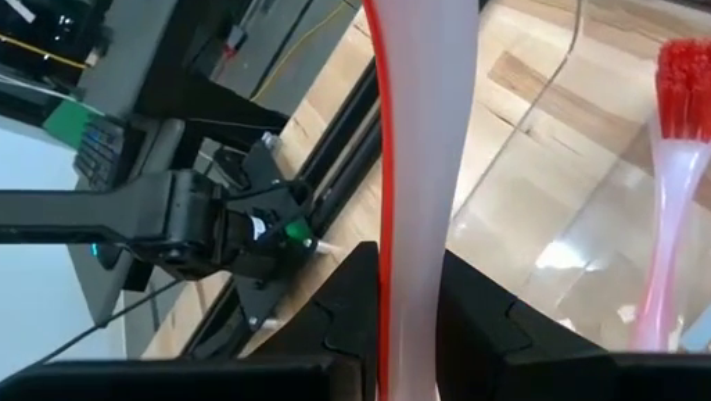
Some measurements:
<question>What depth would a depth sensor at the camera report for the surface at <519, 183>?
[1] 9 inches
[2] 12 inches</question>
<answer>2</answer>
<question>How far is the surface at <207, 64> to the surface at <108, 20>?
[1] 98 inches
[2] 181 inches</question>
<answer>1</answer>
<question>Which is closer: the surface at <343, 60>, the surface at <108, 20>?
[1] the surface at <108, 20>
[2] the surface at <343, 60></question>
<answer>2</answer>
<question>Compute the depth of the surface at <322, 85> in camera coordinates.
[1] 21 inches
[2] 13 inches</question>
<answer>1</answer>
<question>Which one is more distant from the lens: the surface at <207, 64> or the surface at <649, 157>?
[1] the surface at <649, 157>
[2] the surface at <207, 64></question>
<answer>2</answer>
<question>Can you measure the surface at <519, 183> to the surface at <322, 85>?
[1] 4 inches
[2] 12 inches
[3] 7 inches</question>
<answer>2</answer>
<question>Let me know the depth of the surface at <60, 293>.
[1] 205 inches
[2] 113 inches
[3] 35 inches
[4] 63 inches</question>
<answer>2</answer>
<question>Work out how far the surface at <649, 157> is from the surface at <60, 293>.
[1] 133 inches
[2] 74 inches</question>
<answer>1</answer>
